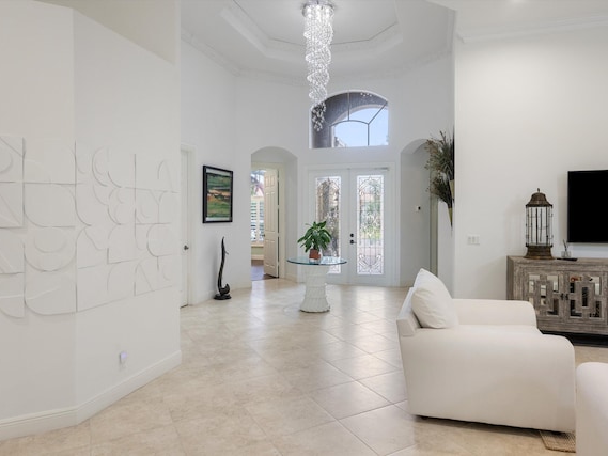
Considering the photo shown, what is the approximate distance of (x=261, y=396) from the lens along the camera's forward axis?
3057 millimetres

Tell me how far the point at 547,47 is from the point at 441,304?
3498 mm

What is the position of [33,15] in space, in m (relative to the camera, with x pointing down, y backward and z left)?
(-1.28, -2.56, 1.62)

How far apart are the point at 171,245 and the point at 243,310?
242 cm

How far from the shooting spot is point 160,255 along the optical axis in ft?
11.3

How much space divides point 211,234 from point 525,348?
16.2 ft

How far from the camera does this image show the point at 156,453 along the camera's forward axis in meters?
2.36

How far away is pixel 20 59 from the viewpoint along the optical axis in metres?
2.54

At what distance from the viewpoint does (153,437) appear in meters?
2.54

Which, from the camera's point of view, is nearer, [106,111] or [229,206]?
[106,111]

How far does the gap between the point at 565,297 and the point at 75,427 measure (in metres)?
4.25

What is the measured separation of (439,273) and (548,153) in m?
2.61

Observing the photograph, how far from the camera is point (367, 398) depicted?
2985 mm

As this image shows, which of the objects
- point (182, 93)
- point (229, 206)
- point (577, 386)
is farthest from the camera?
point (229, 206)

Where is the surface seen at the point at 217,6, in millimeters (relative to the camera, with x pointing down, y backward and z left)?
(-2703, -5127, 1055)

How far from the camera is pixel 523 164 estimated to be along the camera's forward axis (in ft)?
14.8

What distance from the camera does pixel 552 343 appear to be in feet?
7.69

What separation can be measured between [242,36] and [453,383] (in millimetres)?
5380

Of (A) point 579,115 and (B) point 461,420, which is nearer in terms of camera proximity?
(B) point 461,420

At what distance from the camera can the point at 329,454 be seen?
7.56ft

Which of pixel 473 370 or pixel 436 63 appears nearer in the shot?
pixel 473 370

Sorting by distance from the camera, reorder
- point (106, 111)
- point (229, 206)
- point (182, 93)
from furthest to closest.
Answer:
point (229, 206) → point (182, 93) → point (106, 111)

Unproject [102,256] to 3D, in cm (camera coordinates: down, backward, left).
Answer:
(20, -290, 138)
